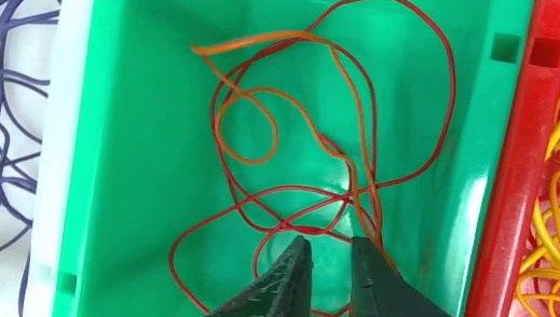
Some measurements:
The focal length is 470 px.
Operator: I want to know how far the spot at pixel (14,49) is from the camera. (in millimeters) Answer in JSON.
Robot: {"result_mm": 244}
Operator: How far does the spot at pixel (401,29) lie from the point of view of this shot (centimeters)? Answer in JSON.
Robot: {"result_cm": 18.8}
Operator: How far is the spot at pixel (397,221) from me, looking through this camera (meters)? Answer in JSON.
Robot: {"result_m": 0.191}
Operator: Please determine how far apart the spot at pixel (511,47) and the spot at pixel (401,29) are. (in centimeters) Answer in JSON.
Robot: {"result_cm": 8.1}
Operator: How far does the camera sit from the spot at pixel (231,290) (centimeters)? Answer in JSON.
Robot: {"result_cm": 21.5}
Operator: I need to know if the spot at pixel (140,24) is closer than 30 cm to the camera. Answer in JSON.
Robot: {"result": true}
